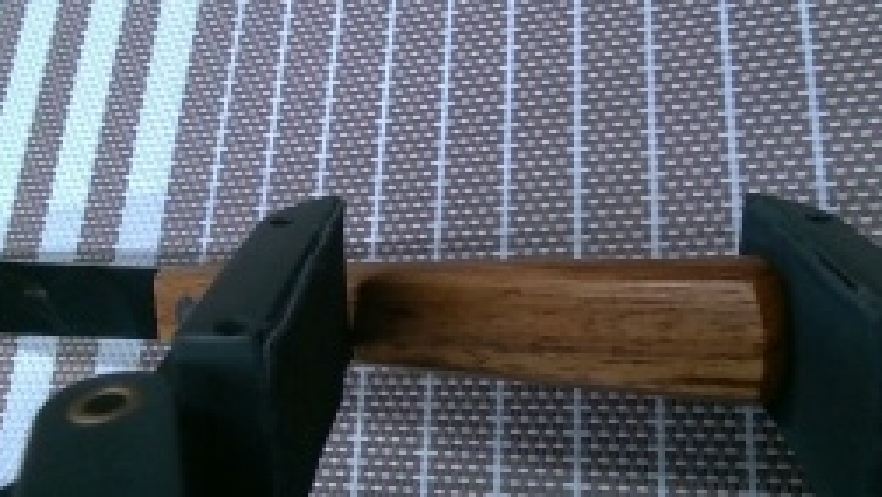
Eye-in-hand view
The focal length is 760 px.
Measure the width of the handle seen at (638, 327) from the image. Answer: 1.4 centimeters
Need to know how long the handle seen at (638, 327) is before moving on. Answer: 5.2 centimeters
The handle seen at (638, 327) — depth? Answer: 8.6 centimeters
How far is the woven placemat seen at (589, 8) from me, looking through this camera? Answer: 14.1 centimeters
